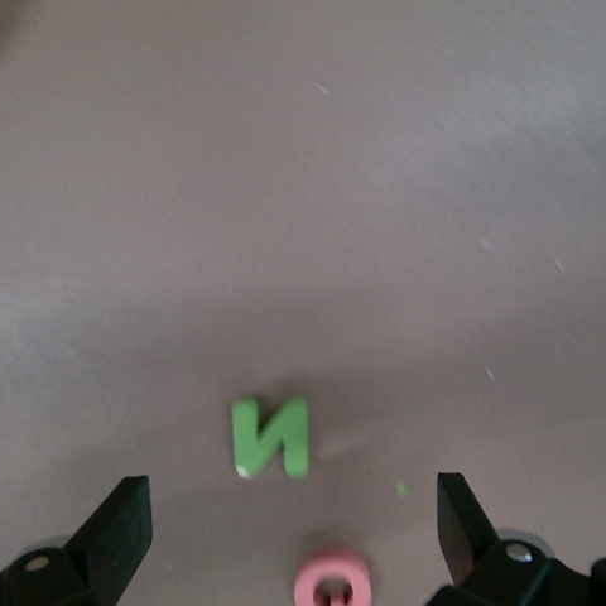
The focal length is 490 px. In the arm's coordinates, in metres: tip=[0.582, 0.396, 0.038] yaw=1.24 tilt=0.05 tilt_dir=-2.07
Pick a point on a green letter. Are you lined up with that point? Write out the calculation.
Green letter: at (272, 436)
Spot straight below the gripper: (303, 439)
Offset right in the picture: about -0.013 m
Offset up in the picture: about 0.001 m
Picture right, in the arm's axes = (cos(yaw), sin(yaw)) = (cos(1.24), sin(1.24)) = (0.325, 0.946)
Picture up, in the arm's axes = (-sin(yaw), cos(yaw)) = (-0.946, 0.325)
Move = offset right * picture right + offset up * picture up = -0.013 * (0.325, 0.946) + 0.001 * (-0.946, 0.325) = (-0.005, -0.012) m
Target = tip + move = (0.582, 0.396) + (-0.005, -0.012) = (0.577, 0.384) m
Length of the move = sqrt((-0.005)^2 + (-0.012)^2) = 0.013 m
Lined up (within 0.02 m)? 0.013 < 0.02, so yes
